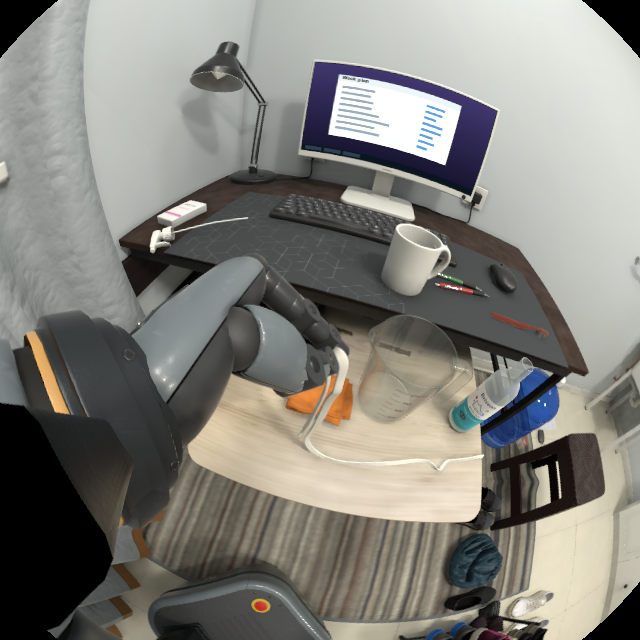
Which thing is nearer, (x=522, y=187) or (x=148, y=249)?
(x=148, y=249)

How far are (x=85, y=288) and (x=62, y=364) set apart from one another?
471mm

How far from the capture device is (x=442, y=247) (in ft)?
1.101

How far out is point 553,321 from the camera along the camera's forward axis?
441 mm

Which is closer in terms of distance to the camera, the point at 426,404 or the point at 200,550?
the point at 426,404

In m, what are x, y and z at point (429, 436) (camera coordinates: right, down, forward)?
(0.186, 0.198, 0.364)

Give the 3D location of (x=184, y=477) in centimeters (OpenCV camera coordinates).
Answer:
(-51.3, 59.6, 71.4)

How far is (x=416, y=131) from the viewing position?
1.664ft

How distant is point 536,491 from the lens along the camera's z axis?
0.724 meters

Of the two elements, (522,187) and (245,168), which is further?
(245,168)

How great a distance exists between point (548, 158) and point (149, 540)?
2.000 m

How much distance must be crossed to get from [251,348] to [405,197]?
2.980ft

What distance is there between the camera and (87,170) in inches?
8.51

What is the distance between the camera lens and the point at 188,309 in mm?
70

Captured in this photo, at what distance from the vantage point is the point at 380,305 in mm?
368

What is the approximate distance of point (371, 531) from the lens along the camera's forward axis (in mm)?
671

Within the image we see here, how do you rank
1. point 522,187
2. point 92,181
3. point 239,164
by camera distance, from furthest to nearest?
point 239,164 → point 522,187 → point 92,181

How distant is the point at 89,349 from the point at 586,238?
1.370 m

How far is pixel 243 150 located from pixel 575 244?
4.774 ft

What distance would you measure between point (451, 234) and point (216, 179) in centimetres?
80.3

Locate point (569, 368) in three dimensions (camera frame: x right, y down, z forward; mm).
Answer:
(559, 109, 350)

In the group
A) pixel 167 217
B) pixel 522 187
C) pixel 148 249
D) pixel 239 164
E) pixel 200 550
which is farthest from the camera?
pixel 239 164

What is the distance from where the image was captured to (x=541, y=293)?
527mm
